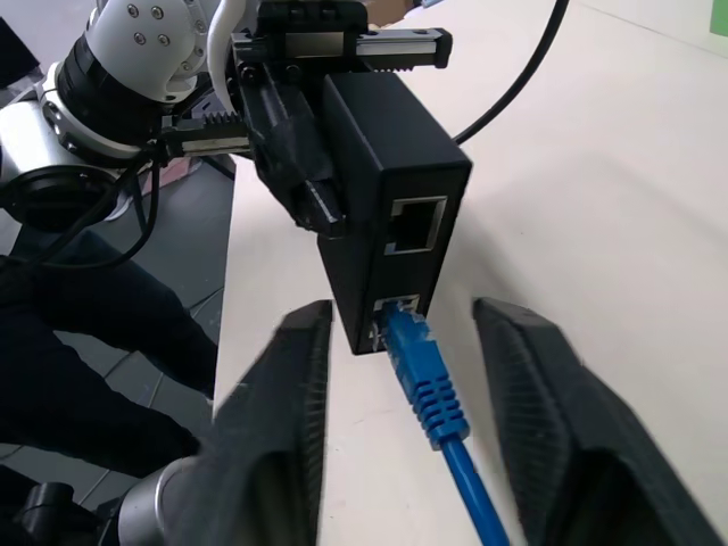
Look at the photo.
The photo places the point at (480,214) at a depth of 284 millimeters.
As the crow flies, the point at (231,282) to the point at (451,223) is 272 millimeters.
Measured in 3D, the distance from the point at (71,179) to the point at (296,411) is 243 millimeters.
